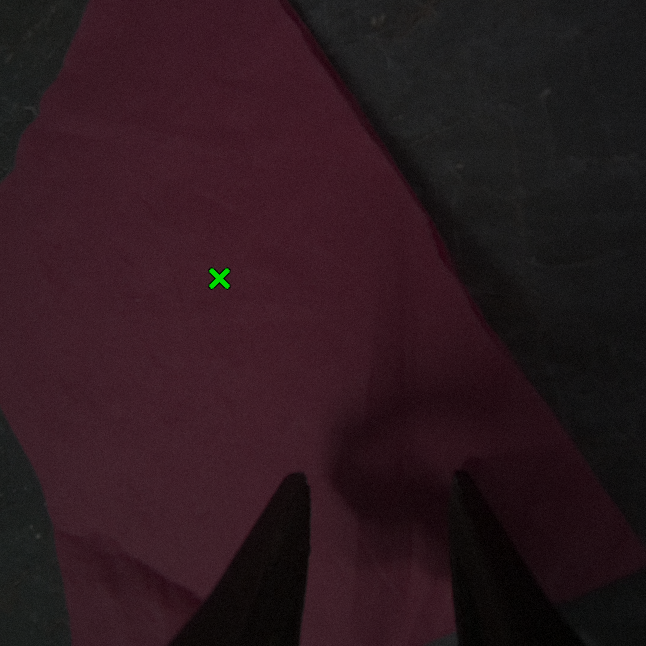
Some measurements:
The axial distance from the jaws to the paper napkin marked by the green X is 4 centimeters.
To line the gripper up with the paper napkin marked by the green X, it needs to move 5 centimeters to the left.
